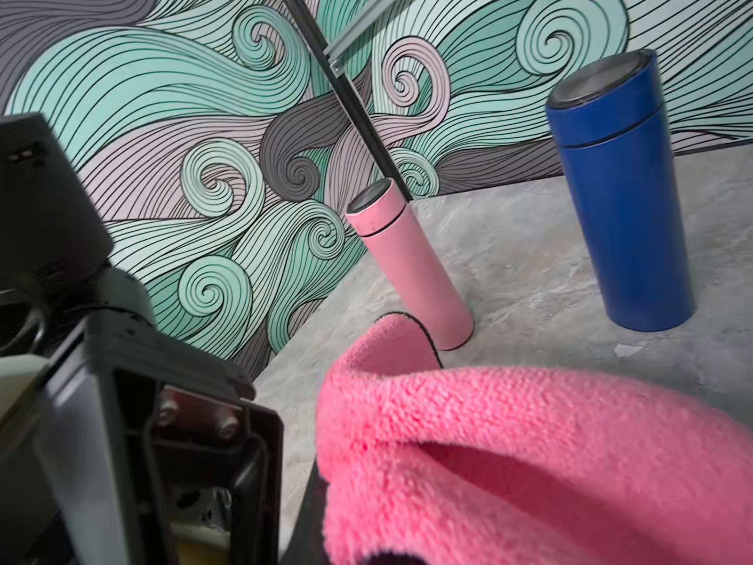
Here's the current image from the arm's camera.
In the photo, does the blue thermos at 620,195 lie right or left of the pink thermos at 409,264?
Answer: right
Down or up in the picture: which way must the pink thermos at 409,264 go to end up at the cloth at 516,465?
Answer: down
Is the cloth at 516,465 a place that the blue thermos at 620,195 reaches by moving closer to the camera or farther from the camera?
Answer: closer
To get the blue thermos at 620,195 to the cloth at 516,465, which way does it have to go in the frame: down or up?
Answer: down
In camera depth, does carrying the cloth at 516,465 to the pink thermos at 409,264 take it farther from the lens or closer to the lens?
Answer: farther
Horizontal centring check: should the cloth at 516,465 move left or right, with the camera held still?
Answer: left
